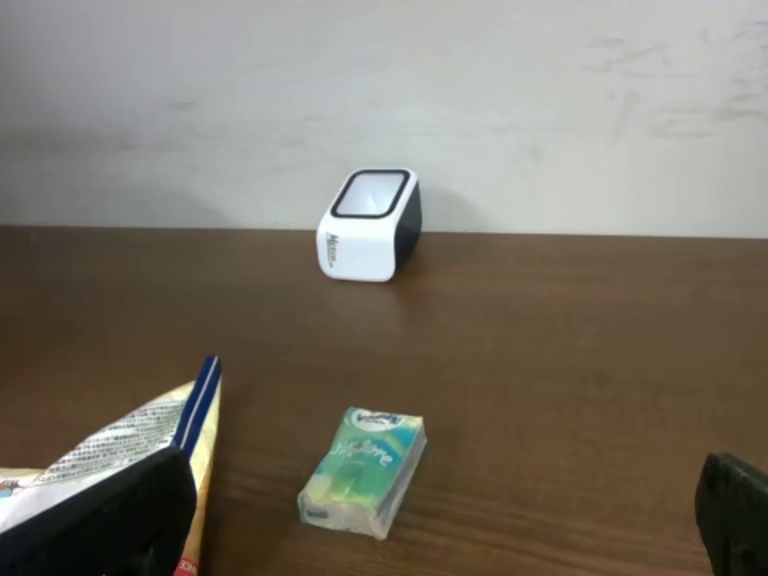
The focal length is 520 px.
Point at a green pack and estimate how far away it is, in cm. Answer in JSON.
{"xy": [349, 496], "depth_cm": 27.6}
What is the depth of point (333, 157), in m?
0.657
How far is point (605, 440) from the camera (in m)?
0.330
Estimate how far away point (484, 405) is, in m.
0.370
